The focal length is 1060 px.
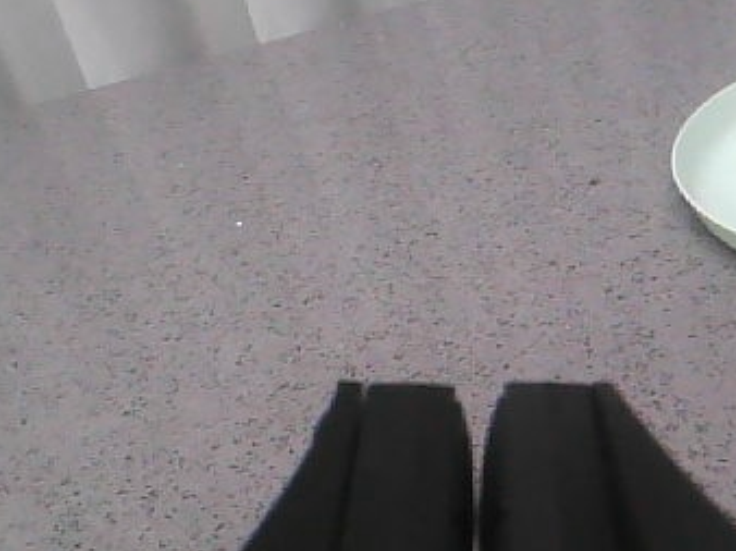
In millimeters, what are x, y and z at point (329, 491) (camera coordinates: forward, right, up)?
(94, -3, -18)

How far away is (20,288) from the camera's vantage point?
23.32 inches

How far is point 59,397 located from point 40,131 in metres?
0.351

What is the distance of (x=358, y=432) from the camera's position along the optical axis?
10.5 centimetres

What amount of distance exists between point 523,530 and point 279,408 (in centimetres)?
35.2

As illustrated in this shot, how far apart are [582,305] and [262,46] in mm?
464

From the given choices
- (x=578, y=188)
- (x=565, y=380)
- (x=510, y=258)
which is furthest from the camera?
(x=578, y=188)

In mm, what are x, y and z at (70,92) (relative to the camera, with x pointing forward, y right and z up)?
(851, -228, 142)

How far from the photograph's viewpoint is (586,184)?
51.3 centimetres

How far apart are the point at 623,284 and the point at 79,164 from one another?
0.412 m

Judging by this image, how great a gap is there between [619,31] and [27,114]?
44.9 cm

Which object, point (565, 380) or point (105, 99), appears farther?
point (105, 99)

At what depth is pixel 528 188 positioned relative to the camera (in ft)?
1.731

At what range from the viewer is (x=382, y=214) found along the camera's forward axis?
0.548m

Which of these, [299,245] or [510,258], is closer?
[510,258]

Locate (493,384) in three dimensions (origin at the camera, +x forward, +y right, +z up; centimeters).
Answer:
(41.1, 4.8, -4.2)

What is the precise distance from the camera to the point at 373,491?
0.095 metres

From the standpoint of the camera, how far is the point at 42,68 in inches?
33.39

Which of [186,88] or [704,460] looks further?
[186,88]

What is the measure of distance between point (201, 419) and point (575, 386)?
348 mm

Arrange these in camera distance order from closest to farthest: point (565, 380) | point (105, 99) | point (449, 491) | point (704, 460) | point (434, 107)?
point (449, 491) < point (704, 460) < point (565, 380) < point (434, 107) < point (105, 99)

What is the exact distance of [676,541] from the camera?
81 millimetres

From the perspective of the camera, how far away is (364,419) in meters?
0.107
